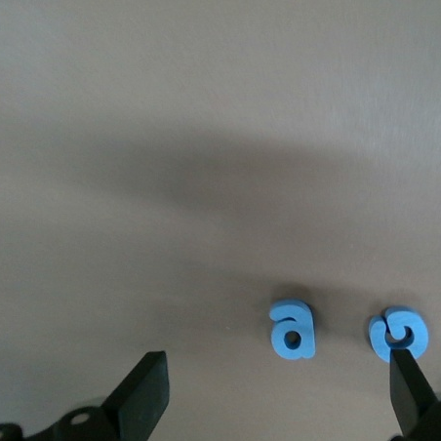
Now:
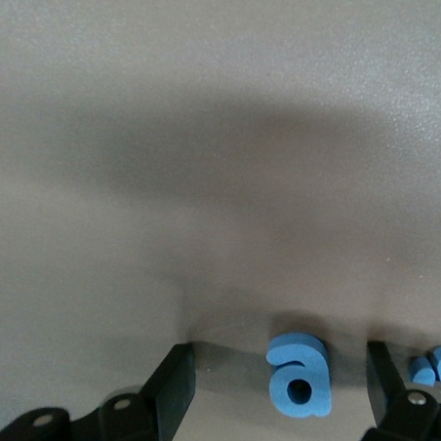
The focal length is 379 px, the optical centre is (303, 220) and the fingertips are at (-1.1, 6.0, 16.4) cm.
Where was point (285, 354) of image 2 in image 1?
[282, 312]
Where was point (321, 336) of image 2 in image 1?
[306, 300]
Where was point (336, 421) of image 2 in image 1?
[318, 362]
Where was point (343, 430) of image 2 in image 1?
[323, 369]
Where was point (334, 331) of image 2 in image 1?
[315, 296]
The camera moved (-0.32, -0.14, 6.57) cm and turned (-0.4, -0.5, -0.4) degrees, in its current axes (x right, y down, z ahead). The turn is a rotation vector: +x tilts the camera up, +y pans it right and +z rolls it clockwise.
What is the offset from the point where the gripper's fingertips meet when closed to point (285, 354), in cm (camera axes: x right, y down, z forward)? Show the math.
In image 1: (282, 312)
Lens distortion: small
Without the rotation = (282, 312) rotated by (0.4, 0.5, 0.4) degrees = (285, 309)
Shift in y = 309 - 354 = -45 px
Pixels from centre = 309 - 220 = 89 px
Depth = (focal length · move down - pixels from centre · move ahead) / shift = (379 · (-0.14) - 89 · 6.57) / (-45) = (-53.06 - 584.73) / (-45) = -637.79 / (-45) = 14.2 cm
Right of the camera = (x - centre x) · depth / focal length = (285 - 303) · 14.2 / 379 = -0.7 cm
Down from the camera = (y - centre y) · depth / focal length = (354 - 220) · 14.2 / 379 = 5.0 cm
From the fingertips = (right, down, depth) - fingertips = (-0.7, 5.0, 14.2) - (-1.1, 6.0, 16.4) = (0.4, -1.0, -2.2) cm
Would closing now pinch that exact spot? maybe
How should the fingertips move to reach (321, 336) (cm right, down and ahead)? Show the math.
In image 1: (306, 300)
Lens distortion: small
Without the rotation = (306, 300) rotated by (0.4, 0.5, 0.4) degrees = (309, 297)
Shift in y = 297 - 336 = -39 px
Pixels from centre = 297 - 220 = 77 px
Depth = (focal length · move down - pixels from centre · move ahead) / shift = (379 · (-0.14) - 77 · 6.57) / (-39) = (-53.06 - 505.89) / (-39) = -558.95 / (-39) = 14.3 cm
Right of the camera = (x - centre x) · depth / focal length = (321 - 303) · 14.3 / 379 = 0.7 cm
Down from the camera = (y - centre y) · depth / focal length = (336 - 220) · 14.3 / 379 = 4.4 cm
From the fingertips = (right, down, depth) - fingertips = (0.7, 4.4, 14.3) - (-1.1, 6.0, 16.4) = (1.8, -1.6, -2.1) cm
Would closing now pinch that exact spot? maybe
